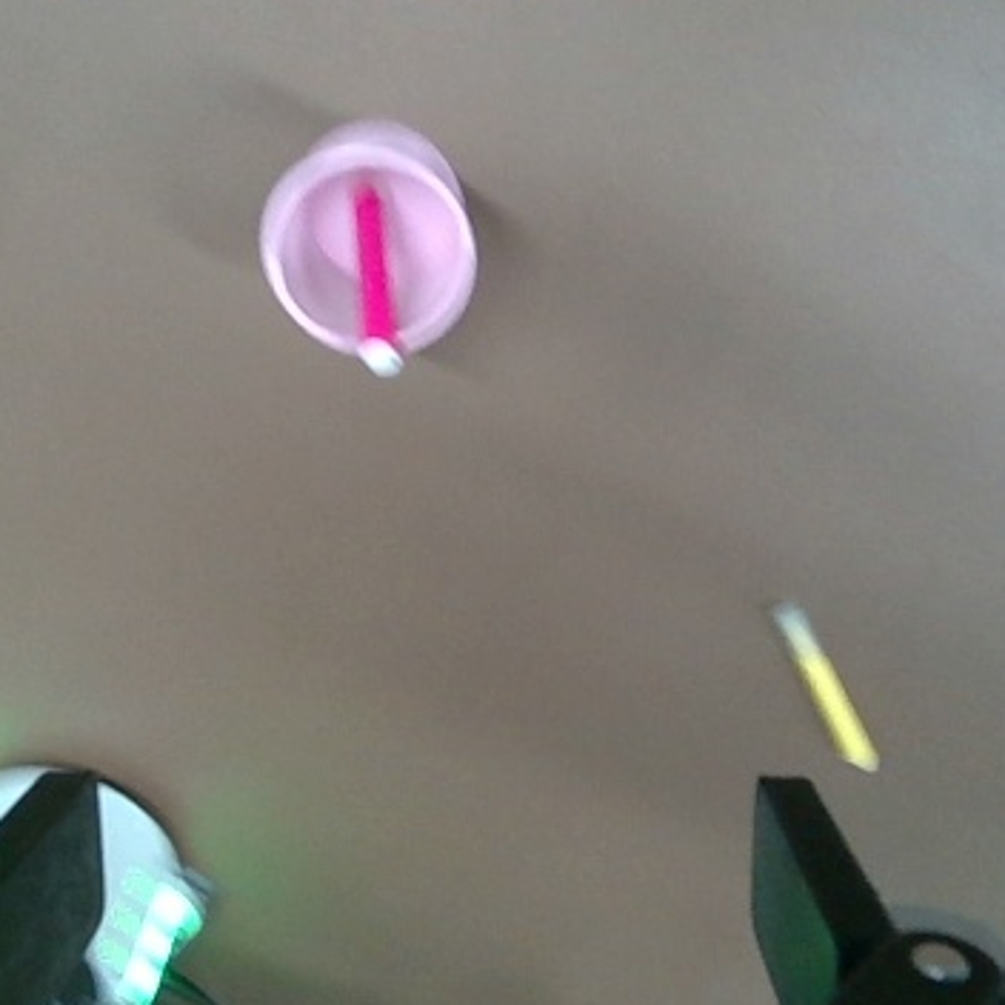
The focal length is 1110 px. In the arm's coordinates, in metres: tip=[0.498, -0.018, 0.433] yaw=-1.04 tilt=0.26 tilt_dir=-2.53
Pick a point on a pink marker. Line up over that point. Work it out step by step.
Pink marker: pixel (381, 338)
Going straight down, the gripper lands at: (457, 300)
Gap right in the image ≈ -0.034 m
Gap up in the image ≈ -0.013 m
Image right, in the arm's axes = (cos(yaw), sin(yaw)) = (cos(-1.04), sin(-1.04)) = (0.506, -0.862)
Image up, in the arm's axes = (-sin(yaw), cos(yaw)) = (0.862, 0.506)
Move = gap right × image right + gap up × image up = -0.034 × (0.506, -0.862) + (-0.013) × (0.862, 0.506) = (-0.028, 0.023) m
New position = tip + move = (0.498, -0.018) + (-0.028, 0.023) = (0.470, 0.005) m
Length of the move = √((-0.028)² + 0.023²) = 0.036 m
Lined up before moving (within 0.02 m)? 0.036 ≥ 0.02, so no
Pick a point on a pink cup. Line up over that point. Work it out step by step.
Pink cup: pixel (438, 281)
Going straight down, the gripper lands at: (457, 300)
Gap right in the image ≈ -0.010 m
Gap up in the image ≈ -0.001 m
Image right, in the arm's axes = (cos(yaw), sin(yaw)) = (cos(-1.04), sin(-1.04)) = (0.506, -0.862)
Image up, in the arm's axes = (-sin(yaw), cos(yaw)) = (0.862, 0.506)
Move = gap right × image right + gap up × image up = -0.010 × (0.506, -0.862) + (-0.001) × (0.862, 0.506) = (-0.006, 0.008) m
New position = tip + move = (0.498, -0.018) + (-0.006, 0.008) = (0.492, -0.010) m
Length of the move = √((-0.006)² + 0.008²) = 0.010 m
Lined up before moving (within 0.02 m)? 0.010 < 0.02, so yes
